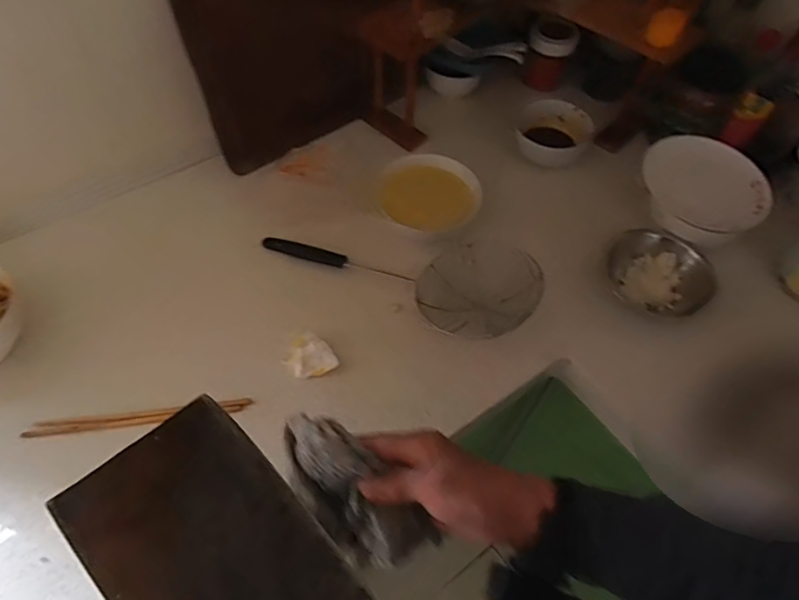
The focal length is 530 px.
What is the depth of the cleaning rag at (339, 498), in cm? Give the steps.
Opposite edges: (293, 415), (405, 560)
Actual size ≈ 14.1 cm
Size in pixels = √((405 - 293)² + (560 - 415)²) = 183 px
Distance from the camera = focal length · actual size / size in pixels = 530 · 14.1 / 183 = 40.8 cm
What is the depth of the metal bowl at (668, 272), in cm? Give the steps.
Opposite edges: (607, 272), (715, 272)
Actual size ≈ 15.0 cm
Size in pixels = 715 - 607 = 108 px
Distance from the camera = focal length · actual size / size in pixels = 530 · 15.0 / 108 = 73.6 cm
